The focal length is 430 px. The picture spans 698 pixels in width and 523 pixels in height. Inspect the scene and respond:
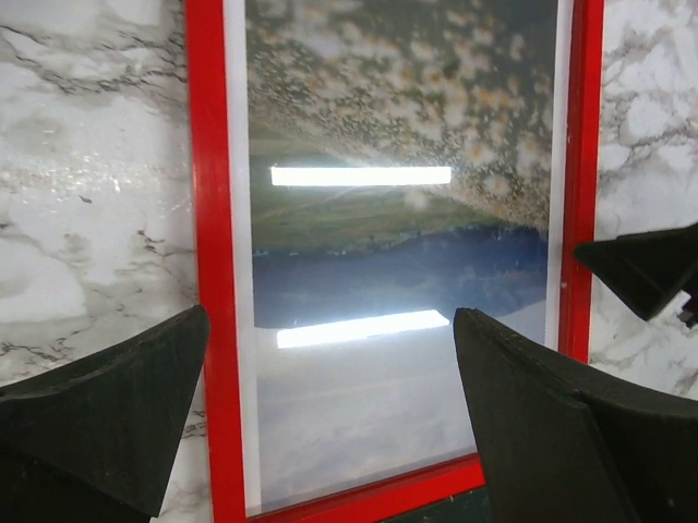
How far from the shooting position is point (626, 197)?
431 mm

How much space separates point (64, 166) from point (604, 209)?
17.66 inches

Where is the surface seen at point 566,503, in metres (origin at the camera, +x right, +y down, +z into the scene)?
(0.040, 0.044, 0.079)

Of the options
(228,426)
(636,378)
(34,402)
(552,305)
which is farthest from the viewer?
(636,378)

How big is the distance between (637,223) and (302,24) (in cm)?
38.7

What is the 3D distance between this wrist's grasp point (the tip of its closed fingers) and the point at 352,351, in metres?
0.174

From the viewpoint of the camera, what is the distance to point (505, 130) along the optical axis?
351mm

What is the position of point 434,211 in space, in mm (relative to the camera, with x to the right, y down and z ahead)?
(64, -42, 331)

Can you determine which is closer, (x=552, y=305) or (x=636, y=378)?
(x=552, y=305)

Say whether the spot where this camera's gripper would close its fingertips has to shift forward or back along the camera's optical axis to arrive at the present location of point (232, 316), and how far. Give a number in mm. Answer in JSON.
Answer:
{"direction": "forward", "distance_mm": 124}

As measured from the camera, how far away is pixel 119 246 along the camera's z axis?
24.9 cm

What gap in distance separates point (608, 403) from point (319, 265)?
0.795 feet

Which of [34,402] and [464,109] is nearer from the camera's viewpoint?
[34,402]

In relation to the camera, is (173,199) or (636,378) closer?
(173,199)

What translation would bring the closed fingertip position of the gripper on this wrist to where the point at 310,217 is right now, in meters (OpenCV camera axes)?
(-0.022, -0.053, 0.145)

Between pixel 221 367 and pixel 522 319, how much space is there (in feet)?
0.846

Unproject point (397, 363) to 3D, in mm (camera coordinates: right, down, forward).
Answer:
(36, 76, 334)

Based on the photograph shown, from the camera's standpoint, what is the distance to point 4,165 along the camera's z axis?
22.3 cm

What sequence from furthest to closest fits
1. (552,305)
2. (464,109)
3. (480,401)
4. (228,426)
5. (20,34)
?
1. (552,305)
2. (464,109)
3. (228,426)
4. (20,34)
5. (480,401)

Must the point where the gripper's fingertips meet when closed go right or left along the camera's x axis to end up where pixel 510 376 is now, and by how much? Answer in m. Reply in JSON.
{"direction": "right", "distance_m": 0.046}

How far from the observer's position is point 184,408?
0.131 meters

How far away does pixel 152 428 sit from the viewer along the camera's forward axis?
11.0 cm

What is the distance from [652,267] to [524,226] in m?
0.100

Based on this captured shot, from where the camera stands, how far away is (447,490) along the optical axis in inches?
13.67

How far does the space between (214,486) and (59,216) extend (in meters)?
0.191

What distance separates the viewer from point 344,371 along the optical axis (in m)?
0.316

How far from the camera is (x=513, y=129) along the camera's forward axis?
0.354 meters
